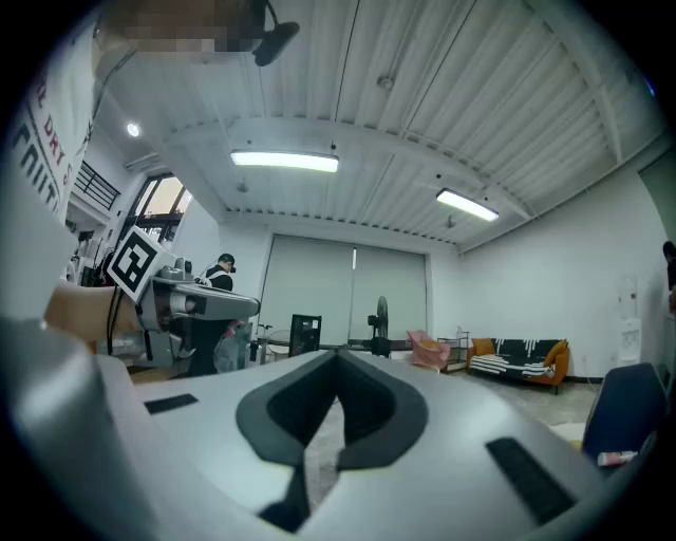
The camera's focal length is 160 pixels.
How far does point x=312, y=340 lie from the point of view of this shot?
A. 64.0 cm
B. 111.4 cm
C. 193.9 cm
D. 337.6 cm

C. 193.9 cm

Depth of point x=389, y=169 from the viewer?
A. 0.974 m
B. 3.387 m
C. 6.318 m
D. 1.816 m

D. 1.816 m

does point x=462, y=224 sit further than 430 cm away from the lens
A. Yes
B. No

B. No

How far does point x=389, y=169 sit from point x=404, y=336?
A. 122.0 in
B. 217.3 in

A. 122.0 in

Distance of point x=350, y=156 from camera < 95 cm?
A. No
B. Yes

A. No

